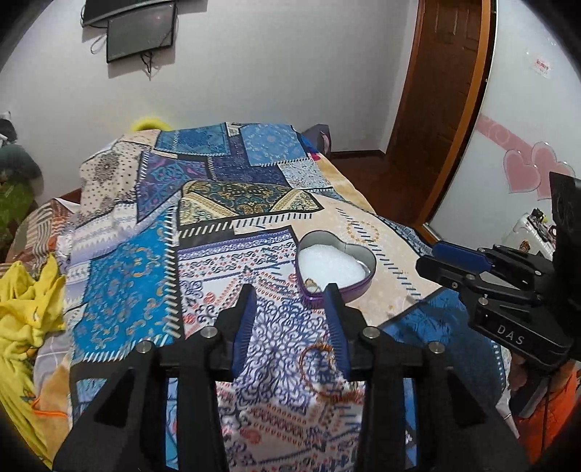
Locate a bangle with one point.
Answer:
(316, 357)

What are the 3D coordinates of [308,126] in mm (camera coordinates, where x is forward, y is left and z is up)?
(1585, -138, 828)

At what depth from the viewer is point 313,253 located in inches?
11.23

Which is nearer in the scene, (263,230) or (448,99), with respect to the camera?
(263,230)

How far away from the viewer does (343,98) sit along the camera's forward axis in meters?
1.52

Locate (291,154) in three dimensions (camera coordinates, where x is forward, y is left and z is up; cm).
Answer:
(69.8, -0.4, 26.1)

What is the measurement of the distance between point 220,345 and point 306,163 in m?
0.67

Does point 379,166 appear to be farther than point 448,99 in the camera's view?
Yes

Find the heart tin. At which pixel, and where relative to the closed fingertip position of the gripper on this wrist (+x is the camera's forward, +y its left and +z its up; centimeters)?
(358, 286), offset (10.6, -7.6, -2.4)

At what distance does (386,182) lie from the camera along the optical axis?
1.79 meters

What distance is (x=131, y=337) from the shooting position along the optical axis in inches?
6.70

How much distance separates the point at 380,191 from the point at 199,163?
4.793 feet

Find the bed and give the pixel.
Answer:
(127, 261)

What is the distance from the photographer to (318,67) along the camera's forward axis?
124.6 centimetres

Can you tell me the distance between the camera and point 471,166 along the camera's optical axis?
827 millimetres

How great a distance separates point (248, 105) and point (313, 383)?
1.50 m

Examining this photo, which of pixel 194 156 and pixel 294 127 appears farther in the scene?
pixel 294 127

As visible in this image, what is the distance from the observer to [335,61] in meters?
1.25

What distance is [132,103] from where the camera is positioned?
885mm

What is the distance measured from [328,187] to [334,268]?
15.94 inches
